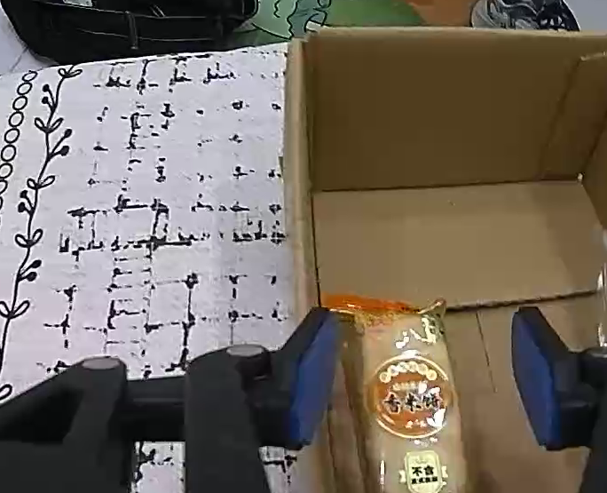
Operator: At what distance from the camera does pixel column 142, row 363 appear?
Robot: 27.8 cm.
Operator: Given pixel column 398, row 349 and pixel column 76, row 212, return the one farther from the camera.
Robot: Pixel column 76, row 212.
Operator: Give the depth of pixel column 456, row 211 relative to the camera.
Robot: 31.2 cm.
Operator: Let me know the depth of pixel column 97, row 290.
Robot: 30.0 cm.
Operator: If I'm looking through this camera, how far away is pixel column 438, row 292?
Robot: 28.9 cm.
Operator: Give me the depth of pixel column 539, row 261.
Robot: 29.4 cm.
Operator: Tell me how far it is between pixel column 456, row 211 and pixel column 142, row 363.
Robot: 16.2 cm.
